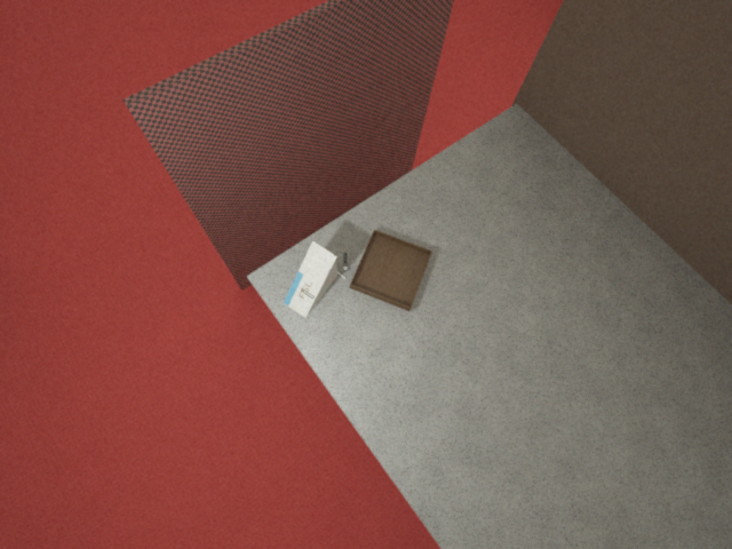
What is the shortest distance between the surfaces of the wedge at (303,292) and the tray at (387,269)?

0.037 m

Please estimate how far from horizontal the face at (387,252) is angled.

0 deg

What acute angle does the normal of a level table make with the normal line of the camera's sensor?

22 deg

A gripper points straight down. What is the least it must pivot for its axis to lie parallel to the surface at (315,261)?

47 deg

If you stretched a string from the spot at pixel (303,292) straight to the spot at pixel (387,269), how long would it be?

0.204 m

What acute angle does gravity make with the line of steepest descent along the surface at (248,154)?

0 deg

